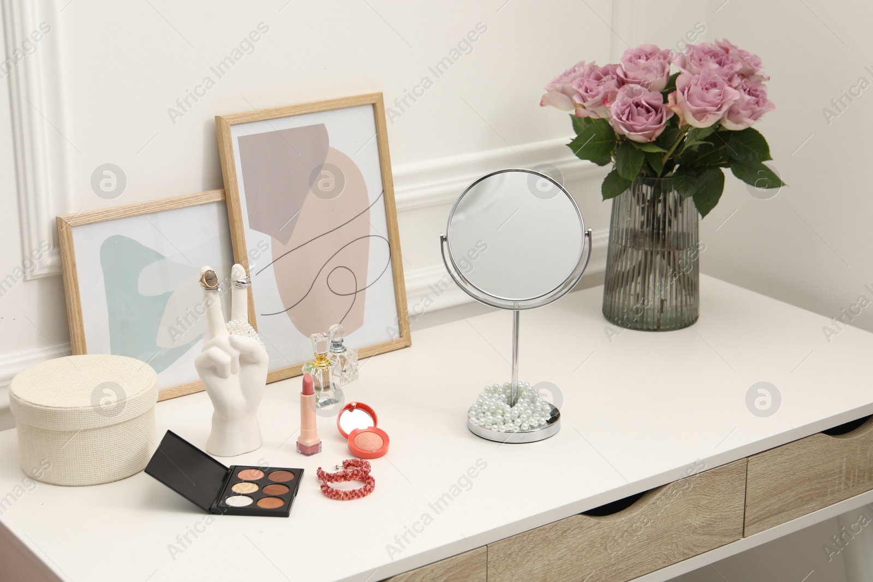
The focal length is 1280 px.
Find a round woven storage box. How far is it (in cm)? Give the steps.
Location: (85, 419)
Edges: (18, 429), (153, 407)
Apparent size = √((153 - 18)² + (429 - 407)²) = 137 px
Actual size ≈ 15.1 cm
Depth = focal length · actual size / apparent size = 1280 · 15.1 / 137 = 141.1 cm
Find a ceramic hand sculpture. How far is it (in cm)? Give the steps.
Location: (232, 367)
Edges: (234, 266), (238, 453)
Apparent size = √((238 - 234)² + (453 - 266)²) = 187 px
Actual size ≈ 21.3 cm
Depth = focal length · actual size / apparent size = 1280 · 21.3 / 187 = 145.8 cm
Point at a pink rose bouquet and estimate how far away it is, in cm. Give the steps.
Location: (670, 118)
Edges: (539, 102), (763, 137)
Apparent size = √((763 - 539)² + (137 - 102)²) = 227 px
Actual size ≈ 30.6 cm
Depth = focal length · actual size / apparent size = 1280 · 30.6 / 227 = 172.5 cm
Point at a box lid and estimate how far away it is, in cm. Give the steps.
Location: (83, 392)
Edges: (10, 399), (156, 385)
Apparent size = √((156 - 10)² + (399 - 385)²) = 147 px
Actual size ≈ 16.3 cm
Depth = focal length · actual size / apparent size = 1280 · 16.3 / 147 = 141.9 cm
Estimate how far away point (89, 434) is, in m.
1.40
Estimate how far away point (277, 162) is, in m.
1.66
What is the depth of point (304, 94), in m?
1.69
